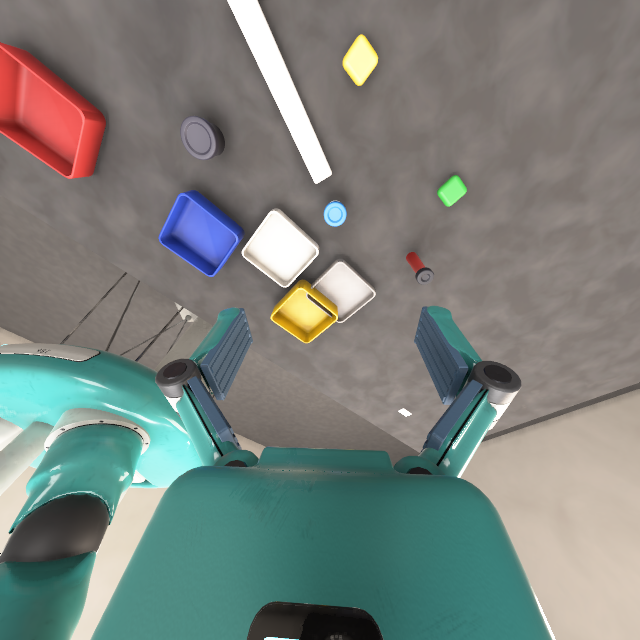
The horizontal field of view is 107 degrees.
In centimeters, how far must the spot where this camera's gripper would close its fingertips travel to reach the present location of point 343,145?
27.5

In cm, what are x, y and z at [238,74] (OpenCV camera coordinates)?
(-9.1, -27.5, 26.5)

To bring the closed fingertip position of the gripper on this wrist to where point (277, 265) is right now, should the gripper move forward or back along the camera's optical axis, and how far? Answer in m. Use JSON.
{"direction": "forward", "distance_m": 0.256}

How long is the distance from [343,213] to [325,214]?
0.024 metres

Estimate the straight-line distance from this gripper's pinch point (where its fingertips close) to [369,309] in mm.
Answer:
316

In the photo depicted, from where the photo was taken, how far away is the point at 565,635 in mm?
1338

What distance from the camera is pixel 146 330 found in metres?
1.581

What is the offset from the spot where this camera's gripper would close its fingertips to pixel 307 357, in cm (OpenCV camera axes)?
(-3.4, 8.1, 38.6)

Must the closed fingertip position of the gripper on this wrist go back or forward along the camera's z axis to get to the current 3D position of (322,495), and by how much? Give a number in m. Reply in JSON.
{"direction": "back", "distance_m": 0.089}

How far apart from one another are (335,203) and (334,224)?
0.026 m

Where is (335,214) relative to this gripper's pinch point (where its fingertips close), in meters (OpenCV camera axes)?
(0.014, -0.143, 0.179)

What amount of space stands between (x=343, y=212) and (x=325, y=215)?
24 millimetres

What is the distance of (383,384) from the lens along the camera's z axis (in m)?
0.562

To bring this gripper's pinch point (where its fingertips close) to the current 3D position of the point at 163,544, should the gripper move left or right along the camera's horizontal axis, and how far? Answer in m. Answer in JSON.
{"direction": "left", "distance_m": 0.034}

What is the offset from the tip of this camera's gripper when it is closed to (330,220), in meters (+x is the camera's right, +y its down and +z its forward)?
(0.008, -0.137, 0.183)

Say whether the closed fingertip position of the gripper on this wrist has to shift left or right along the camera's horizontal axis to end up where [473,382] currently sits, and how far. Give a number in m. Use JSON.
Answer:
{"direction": "right", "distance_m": 0.048}

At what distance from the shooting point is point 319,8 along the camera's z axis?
9.22 inches

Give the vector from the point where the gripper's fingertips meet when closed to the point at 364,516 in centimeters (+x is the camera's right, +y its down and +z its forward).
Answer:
(0.2, 3.4, -9.2)

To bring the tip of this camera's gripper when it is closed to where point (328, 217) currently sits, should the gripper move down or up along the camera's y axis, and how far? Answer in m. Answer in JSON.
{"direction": "up", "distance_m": 0.140}

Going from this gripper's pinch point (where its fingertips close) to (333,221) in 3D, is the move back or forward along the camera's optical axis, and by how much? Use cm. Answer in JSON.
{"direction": "forward", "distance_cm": 18.4}
